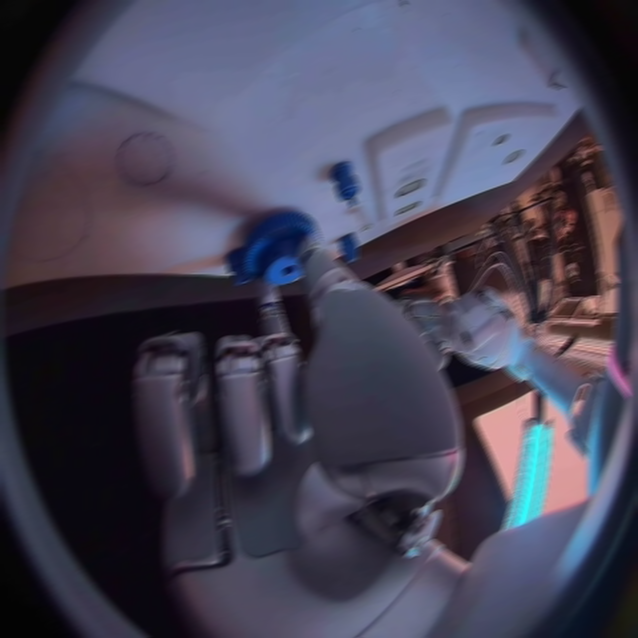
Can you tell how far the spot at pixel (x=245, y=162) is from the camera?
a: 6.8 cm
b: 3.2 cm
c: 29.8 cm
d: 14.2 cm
a
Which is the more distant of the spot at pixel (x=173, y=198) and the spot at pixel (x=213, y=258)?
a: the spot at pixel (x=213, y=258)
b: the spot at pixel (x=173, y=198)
a
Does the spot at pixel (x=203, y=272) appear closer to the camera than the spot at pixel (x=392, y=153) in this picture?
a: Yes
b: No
b
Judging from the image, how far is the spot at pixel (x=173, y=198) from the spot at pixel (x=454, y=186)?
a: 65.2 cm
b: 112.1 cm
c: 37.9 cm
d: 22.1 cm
d
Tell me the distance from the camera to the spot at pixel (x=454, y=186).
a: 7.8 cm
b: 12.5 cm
b
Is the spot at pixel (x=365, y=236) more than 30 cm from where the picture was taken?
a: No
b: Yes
a
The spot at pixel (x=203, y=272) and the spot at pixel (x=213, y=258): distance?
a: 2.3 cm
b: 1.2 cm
a
